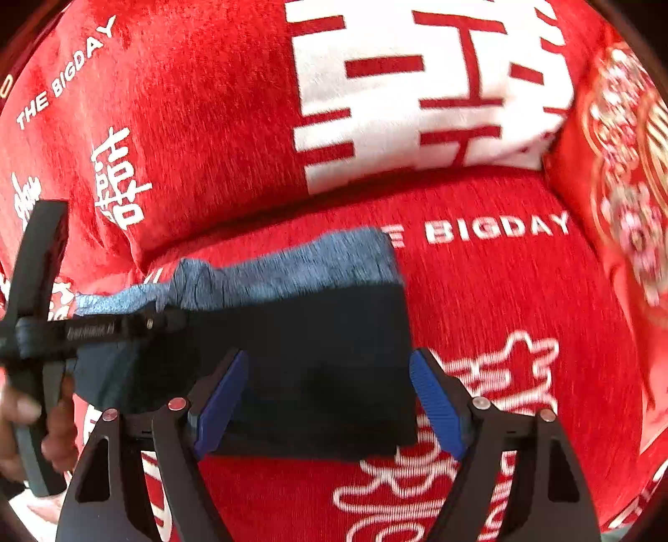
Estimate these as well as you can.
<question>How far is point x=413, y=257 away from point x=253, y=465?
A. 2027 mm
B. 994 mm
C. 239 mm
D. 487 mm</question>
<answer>C. 239 mm</answer>
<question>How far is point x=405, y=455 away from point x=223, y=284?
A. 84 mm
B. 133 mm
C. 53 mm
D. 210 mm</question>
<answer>D. 210 mm</answer>
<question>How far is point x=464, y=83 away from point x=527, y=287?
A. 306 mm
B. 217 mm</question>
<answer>B. 217 mm</answer>
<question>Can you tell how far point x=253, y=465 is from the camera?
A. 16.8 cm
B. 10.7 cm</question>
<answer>A. 16.8 cm</answer>
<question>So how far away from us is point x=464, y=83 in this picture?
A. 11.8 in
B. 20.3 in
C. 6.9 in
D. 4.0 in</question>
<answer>C. 6.9 in</answer>
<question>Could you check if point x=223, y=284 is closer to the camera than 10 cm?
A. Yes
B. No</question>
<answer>B. No</answer>
